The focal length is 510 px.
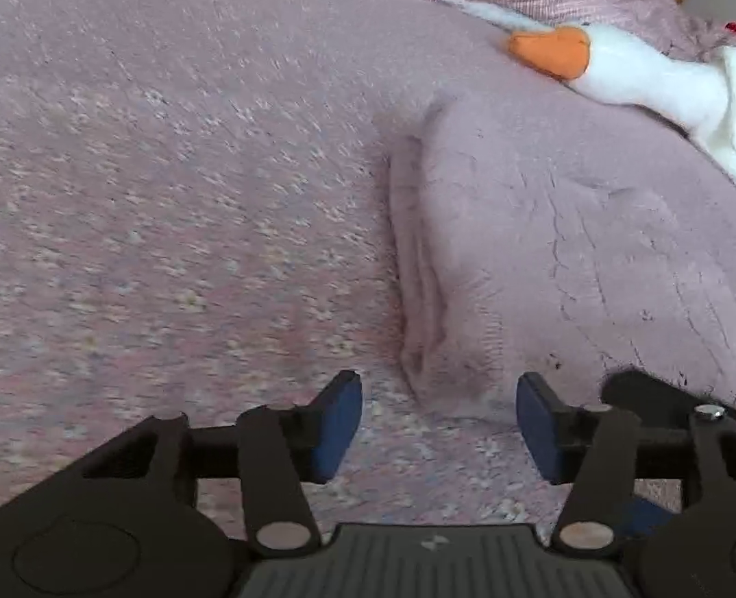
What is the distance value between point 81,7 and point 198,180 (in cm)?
28.4

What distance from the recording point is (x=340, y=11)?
54.9 centimetres

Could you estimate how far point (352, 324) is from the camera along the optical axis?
235 millimetres

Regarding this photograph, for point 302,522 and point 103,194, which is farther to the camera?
point 103,194

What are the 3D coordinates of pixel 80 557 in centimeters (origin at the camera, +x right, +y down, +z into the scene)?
(-3.9, 3.4, 5.4)

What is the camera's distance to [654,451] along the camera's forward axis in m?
0.085

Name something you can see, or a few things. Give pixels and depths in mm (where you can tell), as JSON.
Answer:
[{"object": "flowered bedspread", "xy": [129, 175], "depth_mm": 246}, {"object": "folded pink garment", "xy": [575, 258]}, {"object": "plush goose", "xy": [698, 107], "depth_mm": 740}]

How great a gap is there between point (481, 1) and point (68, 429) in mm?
952

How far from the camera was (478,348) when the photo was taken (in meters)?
0.205

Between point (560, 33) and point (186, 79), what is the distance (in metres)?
0.559

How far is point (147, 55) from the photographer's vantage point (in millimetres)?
334

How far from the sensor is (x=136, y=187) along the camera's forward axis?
0.794 feet

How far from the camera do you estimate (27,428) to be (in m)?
0.147

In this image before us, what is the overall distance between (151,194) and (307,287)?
0.096 meters

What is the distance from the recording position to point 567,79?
0.670 metres

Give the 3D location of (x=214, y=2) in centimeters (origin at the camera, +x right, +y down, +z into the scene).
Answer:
(-16.8, -29.7, 44.6)

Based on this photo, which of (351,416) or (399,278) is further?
(399,278)

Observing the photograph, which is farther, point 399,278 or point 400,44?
point 400,44
